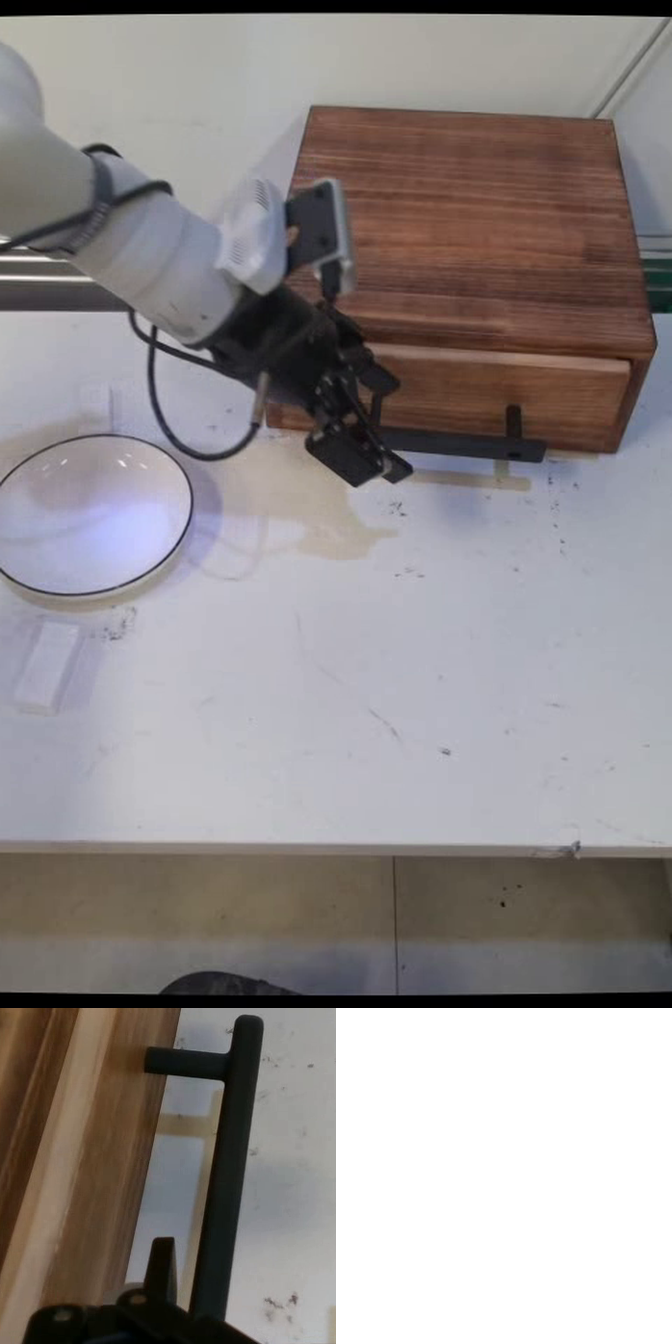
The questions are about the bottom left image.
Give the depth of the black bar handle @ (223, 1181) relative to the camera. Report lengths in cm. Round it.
The camera is 25 centimetres from the black bar handle @ (223, 1181).
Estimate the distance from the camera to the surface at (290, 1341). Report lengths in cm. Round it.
I'd estimate 28 centimetres.
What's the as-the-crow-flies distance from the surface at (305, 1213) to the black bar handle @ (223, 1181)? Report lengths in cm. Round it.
My estimate is 8 centimetres.
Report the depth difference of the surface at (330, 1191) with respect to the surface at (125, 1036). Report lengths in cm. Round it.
It's 6 centimetres deeper.
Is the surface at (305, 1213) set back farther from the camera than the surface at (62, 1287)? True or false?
True.
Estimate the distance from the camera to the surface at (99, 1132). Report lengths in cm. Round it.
Estimated at 23 centimetres.
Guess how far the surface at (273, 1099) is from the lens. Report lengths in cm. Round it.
Somewhere near 34 centimetres.
